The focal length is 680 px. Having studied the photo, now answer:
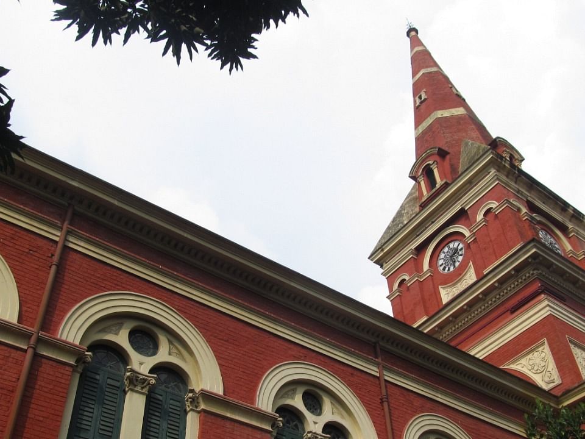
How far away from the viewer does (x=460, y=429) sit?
50.9 feet

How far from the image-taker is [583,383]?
1819cm

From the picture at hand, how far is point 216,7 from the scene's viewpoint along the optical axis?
771 centimetres

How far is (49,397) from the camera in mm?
9686

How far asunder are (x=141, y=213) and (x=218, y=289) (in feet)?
6.97

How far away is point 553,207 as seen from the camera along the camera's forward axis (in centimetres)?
2739

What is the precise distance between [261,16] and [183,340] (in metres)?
6.37

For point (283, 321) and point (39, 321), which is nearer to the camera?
point (39, 321)

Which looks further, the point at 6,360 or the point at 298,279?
the point at 298,279

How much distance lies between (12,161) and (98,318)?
4733 mm

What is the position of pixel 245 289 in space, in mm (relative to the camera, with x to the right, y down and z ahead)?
(-939, 1416, 13754)

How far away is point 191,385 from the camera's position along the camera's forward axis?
11695mm

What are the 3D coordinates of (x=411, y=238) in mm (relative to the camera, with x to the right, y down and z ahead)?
(4919, 772, 28480)

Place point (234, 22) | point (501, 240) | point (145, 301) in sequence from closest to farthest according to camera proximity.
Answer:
point (234, 22)
point (145, 301)
point (501, 240)

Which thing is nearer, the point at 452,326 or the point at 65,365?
the point at 65,365

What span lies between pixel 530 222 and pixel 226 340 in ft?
50.8

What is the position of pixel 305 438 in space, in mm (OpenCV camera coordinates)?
(242, 4047, 12677)

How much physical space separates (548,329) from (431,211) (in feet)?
26.7

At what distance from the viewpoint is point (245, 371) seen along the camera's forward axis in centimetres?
1250

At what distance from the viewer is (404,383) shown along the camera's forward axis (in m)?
15.2

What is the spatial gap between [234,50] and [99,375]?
5763 mm

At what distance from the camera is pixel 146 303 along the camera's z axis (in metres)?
12.0

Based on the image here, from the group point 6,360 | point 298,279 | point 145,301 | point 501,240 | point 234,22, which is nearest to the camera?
point 234,22
